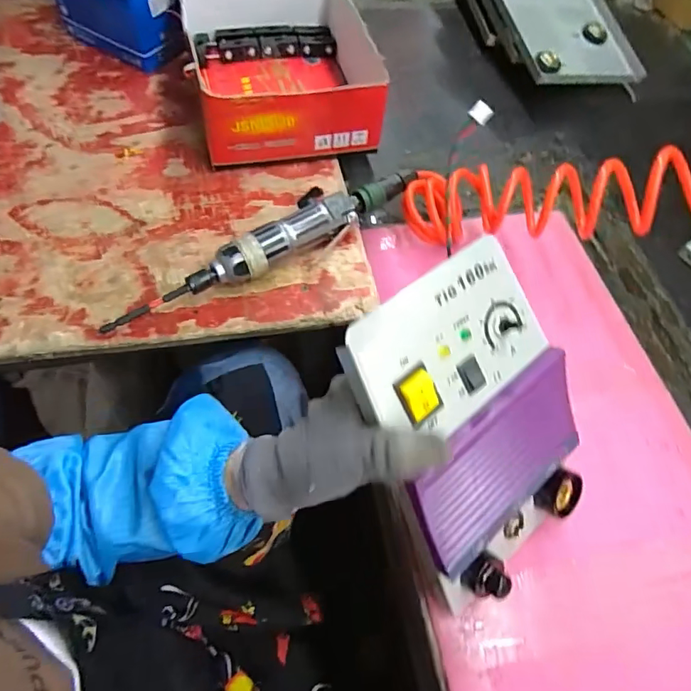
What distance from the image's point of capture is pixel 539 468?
349 mm

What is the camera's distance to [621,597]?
0.383 meters

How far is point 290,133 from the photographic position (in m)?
0.535

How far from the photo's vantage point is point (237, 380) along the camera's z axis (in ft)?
1.519

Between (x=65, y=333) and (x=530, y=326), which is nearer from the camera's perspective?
(x=530, y=326)

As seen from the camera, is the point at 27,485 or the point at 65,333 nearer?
the point at 27,485

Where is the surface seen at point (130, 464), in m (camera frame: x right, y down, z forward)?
(-0.157, 0.087, 0.360)

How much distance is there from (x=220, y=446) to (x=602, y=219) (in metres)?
0.521

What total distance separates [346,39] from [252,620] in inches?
28.81

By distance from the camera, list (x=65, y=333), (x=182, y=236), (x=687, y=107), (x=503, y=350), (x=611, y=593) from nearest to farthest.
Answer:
(x=503, y=350) < (x=611, y=593) < (x=65, y=333) < (x=182, y=236) < (x=687, y=107)

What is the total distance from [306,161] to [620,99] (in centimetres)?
51.6

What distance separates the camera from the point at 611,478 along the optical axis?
43.1cm

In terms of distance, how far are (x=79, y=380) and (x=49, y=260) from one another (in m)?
0.459

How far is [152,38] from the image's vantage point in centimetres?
63.4

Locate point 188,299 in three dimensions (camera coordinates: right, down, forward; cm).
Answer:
(-14.7, -4.3, 46.0)

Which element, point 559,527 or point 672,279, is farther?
point 672,279

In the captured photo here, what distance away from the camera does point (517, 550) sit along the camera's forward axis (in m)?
0.392

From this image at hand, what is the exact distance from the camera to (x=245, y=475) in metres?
0.316

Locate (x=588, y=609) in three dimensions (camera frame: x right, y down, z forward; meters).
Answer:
(0.185, 0.202, 0.377)

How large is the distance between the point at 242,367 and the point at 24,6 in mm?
692

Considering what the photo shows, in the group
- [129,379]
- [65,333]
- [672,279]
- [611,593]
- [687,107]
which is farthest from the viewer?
[129,379]

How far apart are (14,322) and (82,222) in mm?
128

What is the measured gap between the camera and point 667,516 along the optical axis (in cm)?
41.9
